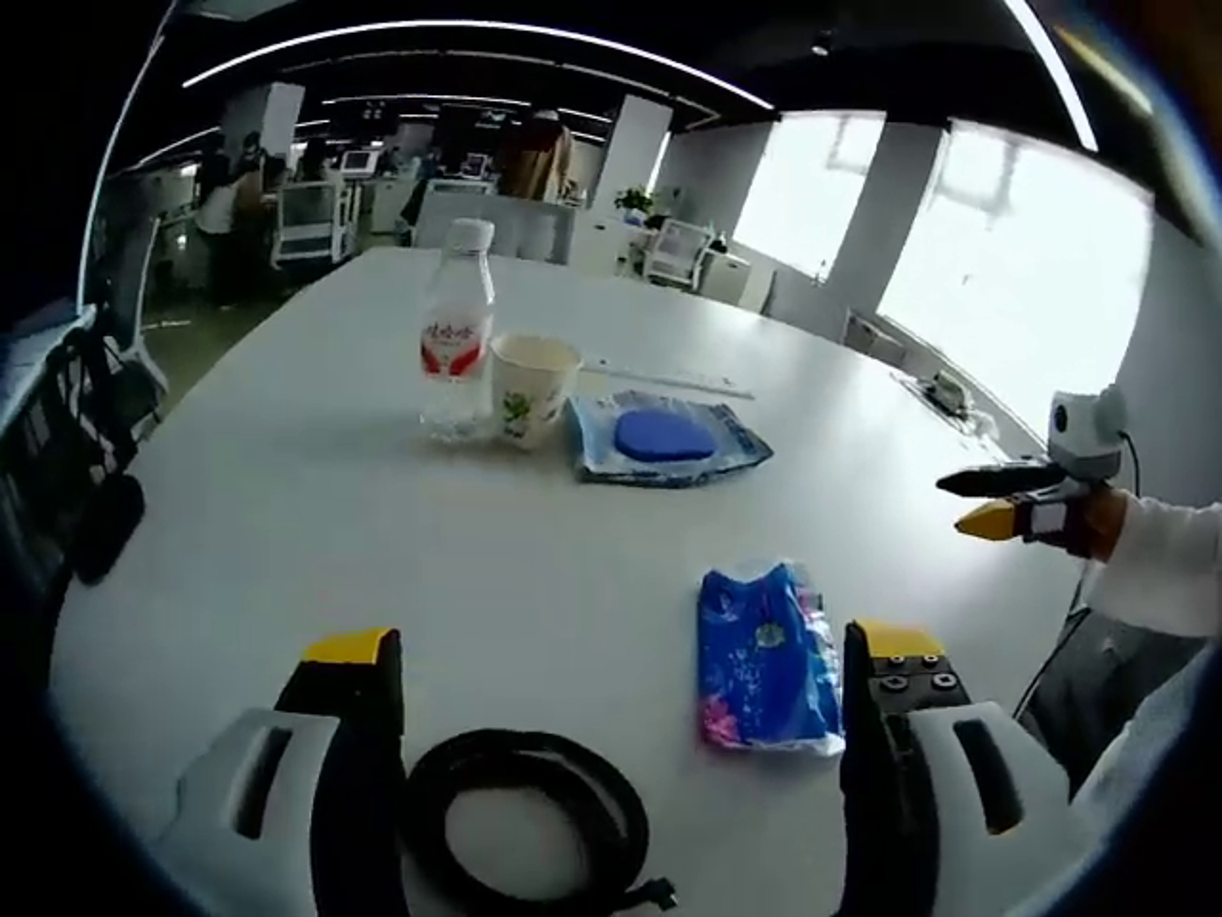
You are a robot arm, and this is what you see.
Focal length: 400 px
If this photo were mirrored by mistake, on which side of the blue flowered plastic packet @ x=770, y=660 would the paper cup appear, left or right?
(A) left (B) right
B
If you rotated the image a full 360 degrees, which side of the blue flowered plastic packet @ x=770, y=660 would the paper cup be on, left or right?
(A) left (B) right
A
